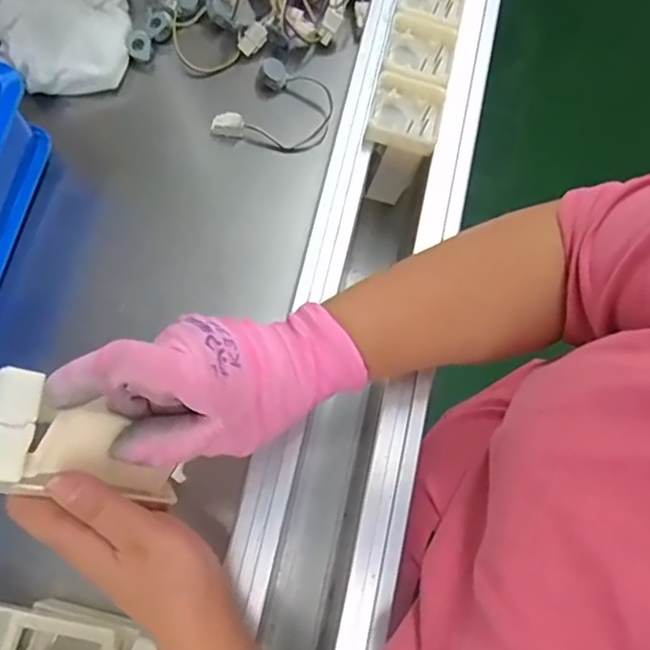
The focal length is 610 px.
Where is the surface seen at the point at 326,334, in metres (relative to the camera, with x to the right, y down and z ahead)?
(0.001, 0.005, 0.326)

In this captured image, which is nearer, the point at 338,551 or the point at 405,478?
the point at 405,478

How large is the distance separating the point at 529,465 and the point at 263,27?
20.95 inches

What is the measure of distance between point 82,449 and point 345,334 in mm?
143

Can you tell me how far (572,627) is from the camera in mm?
218

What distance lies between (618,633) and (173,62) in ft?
2.079

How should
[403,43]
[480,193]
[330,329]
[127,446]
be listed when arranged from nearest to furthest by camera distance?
[127,446] < [330,329] < [403,43] < [480,193]

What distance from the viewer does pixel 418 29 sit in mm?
475

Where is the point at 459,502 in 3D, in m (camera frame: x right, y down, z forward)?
(0.077, 0.101, 0.349)

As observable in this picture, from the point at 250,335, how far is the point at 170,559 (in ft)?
0.369

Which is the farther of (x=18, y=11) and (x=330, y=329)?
(x=18, y=11)

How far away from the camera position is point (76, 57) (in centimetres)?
59.4

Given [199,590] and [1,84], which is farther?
[1,84]

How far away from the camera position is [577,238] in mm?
325

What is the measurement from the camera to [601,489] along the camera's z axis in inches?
8.98

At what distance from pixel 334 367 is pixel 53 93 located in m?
0.456

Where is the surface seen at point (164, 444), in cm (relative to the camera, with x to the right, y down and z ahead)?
(-7.8, 5.8, 29.7)

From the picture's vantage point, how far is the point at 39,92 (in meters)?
0.590

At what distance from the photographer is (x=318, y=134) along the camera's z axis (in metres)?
0.617

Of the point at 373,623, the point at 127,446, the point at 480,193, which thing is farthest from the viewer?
the point at 480,193

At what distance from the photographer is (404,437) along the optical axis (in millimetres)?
397

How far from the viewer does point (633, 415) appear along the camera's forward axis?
22.6cm

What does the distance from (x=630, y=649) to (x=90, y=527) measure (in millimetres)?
229
